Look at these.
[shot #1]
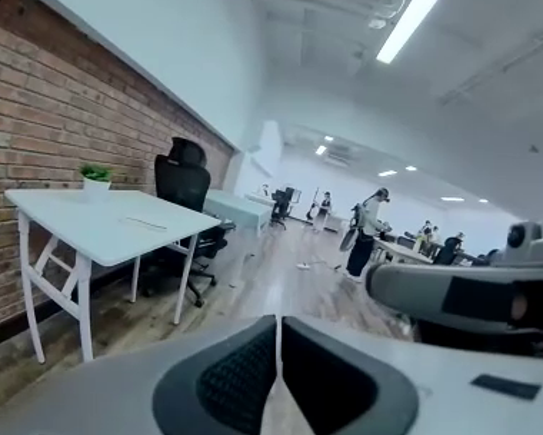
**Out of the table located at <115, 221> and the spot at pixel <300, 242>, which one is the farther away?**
The spot at pixel <300, 242>.

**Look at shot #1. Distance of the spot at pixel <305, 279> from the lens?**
2.84 m.

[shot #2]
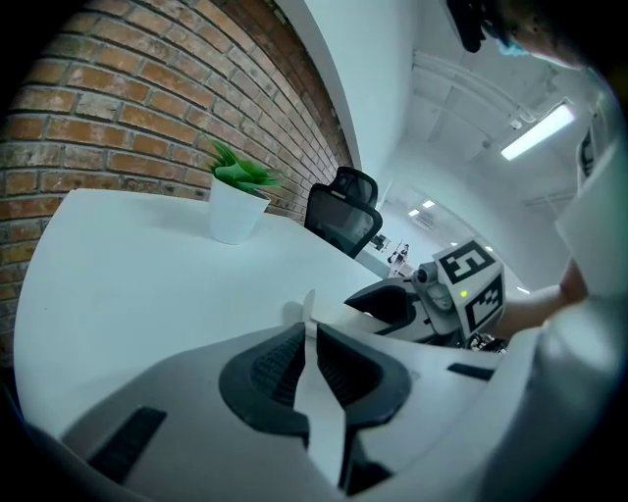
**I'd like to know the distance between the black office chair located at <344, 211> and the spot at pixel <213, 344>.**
0.80 m.

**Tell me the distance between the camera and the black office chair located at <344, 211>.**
0.79 m.

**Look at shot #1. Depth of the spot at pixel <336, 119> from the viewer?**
3.23 m.

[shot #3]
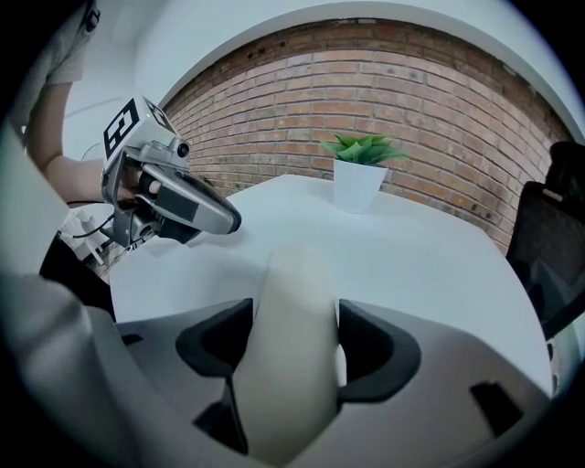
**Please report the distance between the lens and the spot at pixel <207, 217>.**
0.11 m.

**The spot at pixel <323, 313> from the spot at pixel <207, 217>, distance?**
0.14 m.

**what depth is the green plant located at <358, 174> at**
0.22 m.

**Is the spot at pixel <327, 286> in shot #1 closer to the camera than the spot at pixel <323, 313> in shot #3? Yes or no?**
No.

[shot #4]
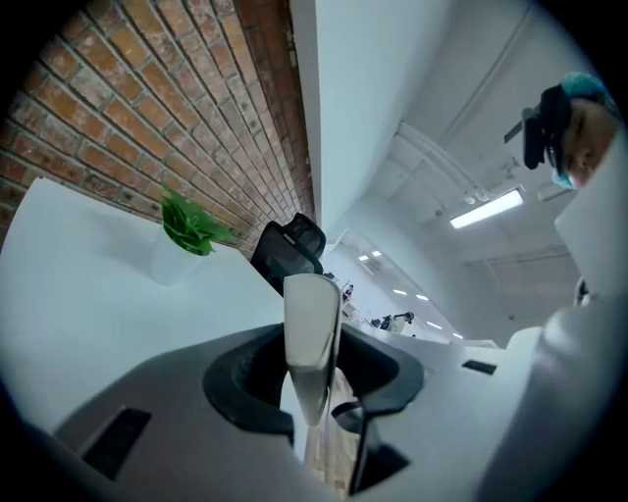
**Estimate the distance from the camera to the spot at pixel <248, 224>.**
0.92 m.

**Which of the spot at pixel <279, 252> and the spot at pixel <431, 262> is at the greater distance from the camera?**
The spot at pixel <431, 262>.

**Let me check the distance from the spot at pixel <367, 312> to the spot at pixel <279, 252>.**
4.87 m.

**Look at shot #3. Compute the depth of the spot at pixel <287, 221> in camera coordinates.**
0.25 m.

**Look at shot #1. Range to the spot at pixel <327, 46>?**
2.52 m.

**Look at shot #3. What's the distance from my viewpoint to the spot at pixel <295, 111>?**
0.50 m.

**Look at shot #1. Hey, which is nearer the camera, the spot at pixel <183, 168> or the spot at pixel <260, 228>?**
The spot at pixel <183, 168>.

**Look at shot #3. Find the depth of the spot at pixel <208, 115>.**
0.69 m.

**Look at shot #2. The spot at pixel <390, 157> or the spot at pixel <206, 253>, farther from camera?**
The spot at pixel <390, 157>.

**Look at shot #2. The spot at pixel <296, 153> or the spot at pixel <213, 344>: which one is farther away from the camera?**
The spot at pixel <296, 153>.

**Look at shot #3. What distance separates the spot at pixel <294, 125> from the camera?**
0.54 m.

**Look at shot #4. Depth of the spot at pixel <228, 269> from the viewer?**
0.51 m.

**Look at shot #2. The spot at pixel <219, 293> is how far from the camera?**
0.15 m.

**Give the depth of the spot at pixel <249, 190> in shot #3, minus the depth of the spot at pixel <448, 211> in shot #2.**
-1.85 m.

